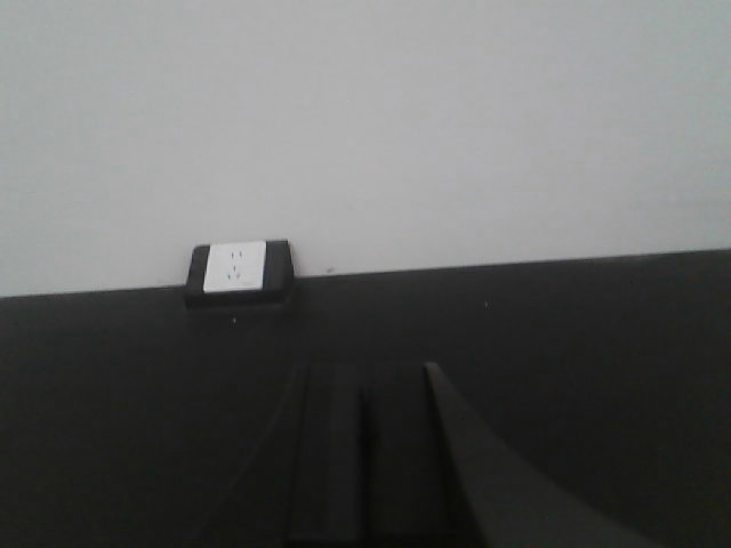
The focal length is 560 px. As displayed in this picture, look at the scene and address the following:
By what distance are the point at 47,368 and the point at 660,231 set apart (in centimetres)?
87.4

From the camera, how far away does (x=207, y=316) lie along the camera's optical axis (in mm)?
793

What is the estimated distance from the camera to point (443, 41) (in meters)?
0.754

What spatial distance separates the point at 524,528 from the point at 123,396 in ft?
2.124

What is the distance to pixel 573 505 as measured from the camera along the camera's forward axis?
7.4 centimetres

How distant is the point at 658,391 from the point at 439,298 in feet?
0.981

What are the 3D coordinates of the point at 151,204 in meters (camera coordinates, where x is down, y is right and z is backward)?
(-0.081, -0.323, -0.852)

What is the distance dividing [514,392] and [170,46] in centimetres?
62.1

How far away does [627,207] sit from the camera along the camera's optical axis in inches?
33.21

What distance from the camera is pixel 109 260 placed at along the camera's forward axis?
89.1cm

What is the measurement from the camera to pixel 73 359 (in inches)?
28.23

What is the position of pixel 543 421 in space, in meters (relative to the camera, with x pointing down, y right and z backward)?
(0.154, 0.168, -0.533)

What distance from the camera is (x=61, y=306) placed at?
2.852 ft

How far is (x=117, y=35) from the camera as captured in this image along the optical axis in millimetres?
757

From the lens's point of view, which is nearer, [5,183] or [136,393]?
[136,393]

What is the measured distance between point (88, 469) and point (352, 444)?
53.5 cm

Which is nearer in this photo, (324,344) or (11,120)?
(324,344)

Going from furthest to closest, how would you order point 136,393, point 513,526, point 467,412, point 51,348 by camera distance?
point 51,348 → point 136,393 → point 467,412 → point 513,526

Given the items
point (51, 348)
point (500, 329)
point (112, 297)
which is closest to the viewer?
point (500, 329)

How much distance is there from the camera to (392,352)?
66.7 centimetres

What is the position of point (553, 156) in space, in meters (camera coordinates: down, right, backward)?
(-0.147, 0.271, -0.814)

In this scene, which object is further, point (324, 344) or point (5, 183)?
point (5, 183)

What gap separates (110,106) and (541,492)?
0.850 meters
